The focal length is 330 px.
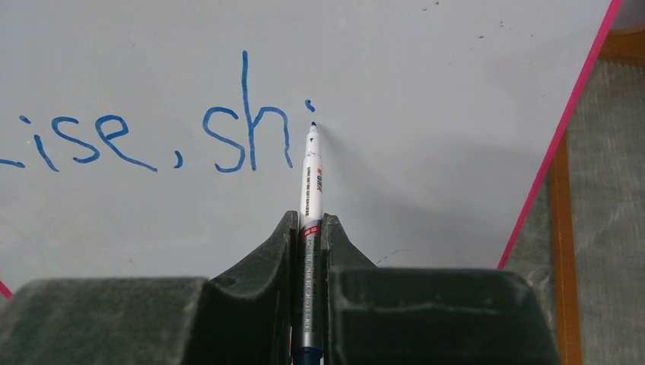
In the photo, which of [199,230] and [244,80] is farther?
[199,230]

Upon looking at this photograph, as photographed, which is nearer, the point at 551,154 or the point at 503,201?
the point at 551,154

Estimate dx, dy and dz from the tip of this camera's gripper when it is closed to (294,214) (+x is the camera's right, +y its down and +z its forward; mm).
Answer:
(-10, -3, 3)

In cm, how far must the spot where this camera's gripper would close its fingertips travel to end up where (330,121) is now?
7.6

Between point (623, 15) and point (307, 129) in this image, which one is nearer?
point (307, 129)

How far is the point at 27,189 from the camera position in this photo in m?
0.21

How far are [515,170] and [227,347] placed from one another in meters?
0.25

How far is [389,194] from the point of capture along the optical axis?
240 mm

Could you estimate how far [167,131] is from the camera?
194mm

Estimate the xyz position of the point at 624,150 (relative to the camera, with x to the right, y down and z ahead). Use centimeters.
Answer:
(37.5, -3.9, 41.4)

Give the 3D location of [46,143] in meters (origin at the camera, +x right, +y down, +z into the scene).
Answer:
(-0.165, -0.022, 0.190)

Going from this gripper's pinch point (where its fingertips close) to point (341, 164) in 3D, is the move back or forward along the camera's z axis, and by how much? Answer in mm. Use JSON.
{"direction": "forward", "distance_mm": 72}

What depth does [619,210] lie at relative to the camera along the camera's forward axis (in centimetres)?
38.6

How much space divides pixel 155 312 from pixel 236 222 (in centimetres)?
21.4

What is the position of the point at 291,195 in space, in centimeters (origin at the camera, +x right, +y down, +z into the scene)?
(-2.6, 1.0, 23.1)

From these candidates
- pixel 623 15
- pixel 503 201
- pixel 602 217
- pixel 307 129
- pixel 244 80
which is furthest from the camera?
pixel 623 15

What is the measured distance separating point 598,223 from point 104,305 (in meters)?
0.48

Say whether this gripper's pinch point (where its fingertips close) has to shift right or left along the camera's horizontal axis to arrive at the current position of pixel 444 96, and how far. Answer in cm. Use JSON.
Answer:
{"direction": "right", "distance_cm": 7.6}

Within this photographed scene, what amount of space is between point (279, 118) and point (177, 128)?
60 mm

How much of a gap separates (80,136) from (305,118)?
132mm

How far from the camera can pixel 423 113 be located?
0.20 m

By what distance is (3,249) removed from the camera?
229 millimetres

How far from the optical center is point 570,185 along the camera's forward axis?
1.258ft

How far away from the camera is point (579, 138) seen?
0.42 m

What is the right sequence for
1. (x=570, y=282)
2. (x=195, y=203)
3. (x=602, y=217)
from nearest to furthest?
(x=195, y=203), (x=570, y=282), (x=602, y=217)

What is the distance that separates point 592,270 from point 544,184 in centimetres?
10.5

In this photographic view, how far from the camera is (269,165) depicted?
0.706ft
